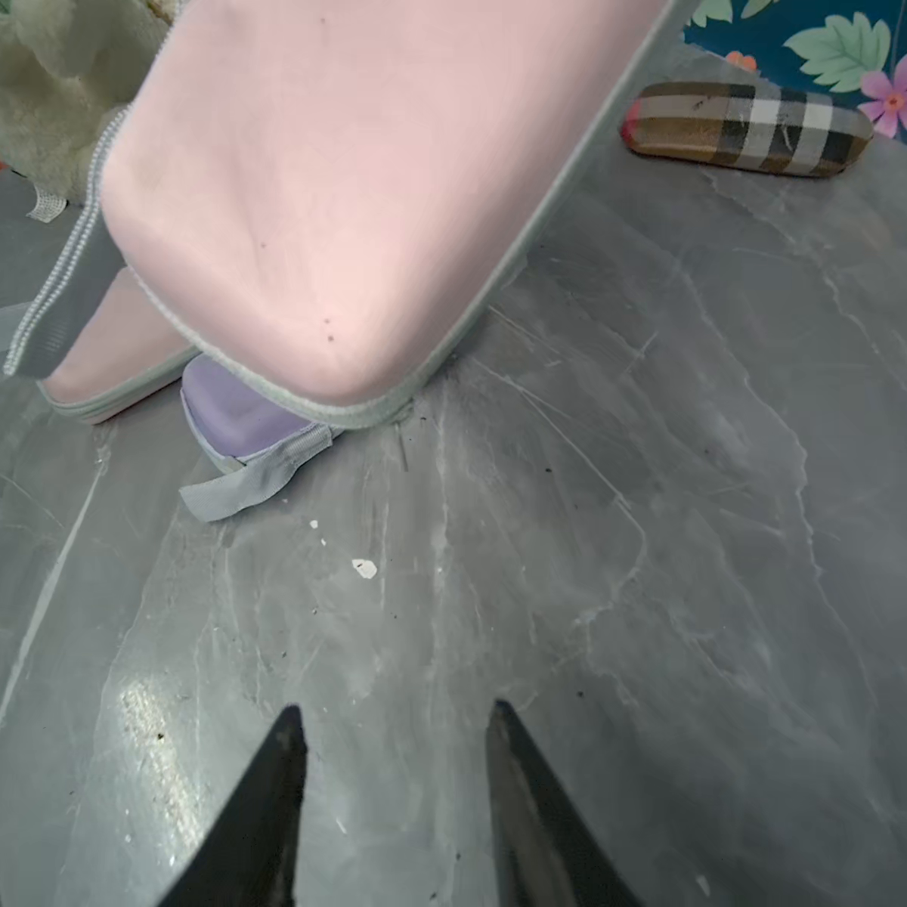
Query: Starting from the current fingertip position, how should the arm move in the gripper frame to reach the plush toy in centimeters? Reply in plain English.
Result: The displacement from the fingertips to the plush toy in the end-effector frame is 23 cm to the left, 15 cm up and 35 cm forward.
